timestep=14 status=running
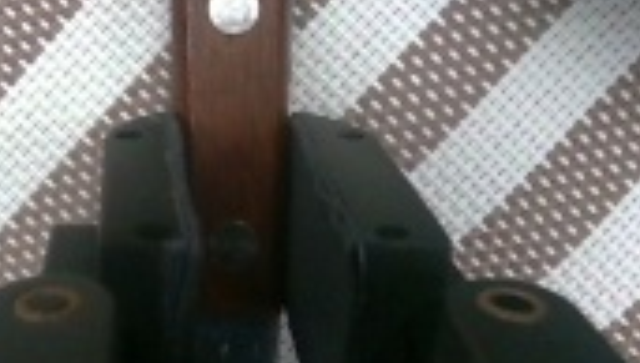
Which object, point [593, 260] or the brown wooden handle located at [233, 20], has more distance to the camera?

Point [593, 260].

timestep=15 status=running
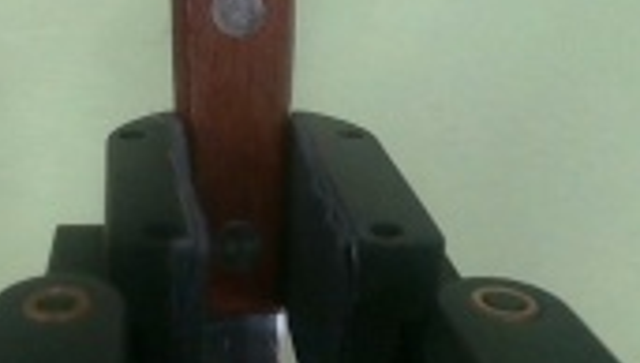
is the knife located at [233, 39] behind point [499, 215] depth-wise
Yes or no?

No.

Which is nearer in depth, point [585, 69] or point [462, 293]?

Point [462, 293].

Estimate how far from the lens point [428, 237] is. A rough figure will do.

84 mm.

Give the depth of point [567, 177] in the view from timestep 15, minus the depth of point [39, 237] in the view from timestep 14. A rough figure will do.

62 mm.

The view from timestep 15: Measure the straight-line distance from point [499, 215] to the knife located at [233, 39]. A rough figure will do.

79 mm.

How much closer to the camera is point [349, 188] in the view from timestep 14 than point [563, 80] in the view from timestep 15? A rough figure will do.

81 mm.

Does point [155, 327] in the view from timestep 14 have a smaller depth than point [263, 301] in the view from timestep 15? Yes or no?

Yes.

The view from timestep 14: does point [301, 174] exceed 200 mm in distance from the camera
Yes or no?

No.

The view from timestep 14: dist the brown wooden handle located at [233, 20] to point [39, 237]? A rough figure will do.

38 mm.

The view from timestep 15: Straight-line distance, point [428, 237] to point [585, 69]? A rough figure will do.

93 mm.

